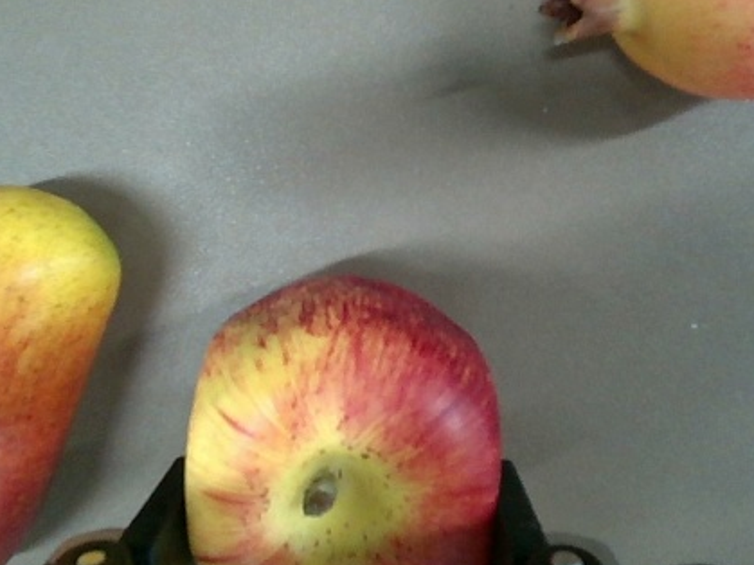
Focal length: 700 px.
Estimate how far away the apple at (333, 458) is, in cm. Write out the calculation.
Real span ≈ 5.9 cm
Edge pixels: (186, 458), (499, 458)
Span in the image = 499 - 186 = 313 px
Depth = focal length · real span / span in the image = 700 · 5.9 / 313 = 13.2 cm
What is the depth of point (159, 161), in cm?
18.5
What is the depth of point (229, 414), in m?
0.126
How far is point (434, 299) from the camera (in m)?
0.189
